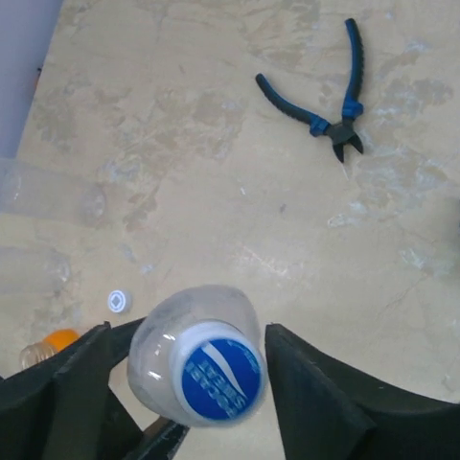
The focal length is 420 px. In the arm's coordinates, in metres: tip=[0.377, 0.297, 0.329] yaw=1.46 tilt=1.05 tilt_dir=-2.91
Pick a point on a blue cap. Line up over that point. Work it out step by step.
Blue cap: at (219, 379)
Going straight down, the gripper lands at: (347, 330)
Error right in the picture ≈ 0.017 m (measured in the arm's xy plane; from this camera angle, the point appears left of the landing spot)
Error up in the picture ≈ -0.012 m
Picture right, in the arm's axes = (cos(yaw), sin(yaw)) = (cos(1.46), sin(1.46)) = (0.111, 0.994)
Picture up, in the arm's axes = (-sin(yaw), cos(yaw)) = (-0.994, 0.111)
Move = error right × picture right + error up × picture up = 0.017 × (0.111, 0.994) + (-0.012) × (-0.994, 0.111) = (0.014, 0.016) m
Target = tip + move = (0.377, 0.297) + (0.014, 0.016) = (0.391, 0.313) m
Distance to move = √(0.014² + 0.016²) = 0.021 m
Already lined up (within 0.02 m)? 0.021 ≥ 0.02, so no
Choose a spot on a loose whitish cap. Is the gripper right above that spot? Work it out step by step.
Loose whitish cap: at (116, 301)
Going straight down, the gripper lands at: (347, 330)
Error right in the picture ≈ -0.288 m
Error up in the picture ≈ 0.039 m
Picture right, in the arm's axes = (cos(yaw), sin(yaw)) = (cos(1.46), sin(1.46)) = (0.111, 0.994)
Picture up, in the arm's axes = (-sin(yaw), cos(yaw)) = (-0.994, 0.111)
Move = error right × picture right + error up × picture up = -0.288 × (0.111, 0.994) + 0.039 × (-0.994, 0.111) = (-0.071, -0.282) m
Target = tip + move = (0.377, 0.297) + (-0.071, -0.282) = (0.306, 0.015) m
Distance to move = √((-0.071)² + (-0.282)²) = 0.291 m
Lined up (within 0.02 m)? 0.291 ≥ 0.02, so no
